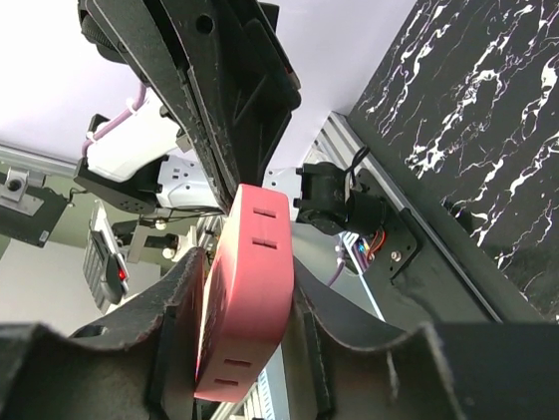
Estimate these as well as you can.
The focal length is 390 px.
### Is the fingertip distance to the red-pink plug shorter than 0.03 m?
No.

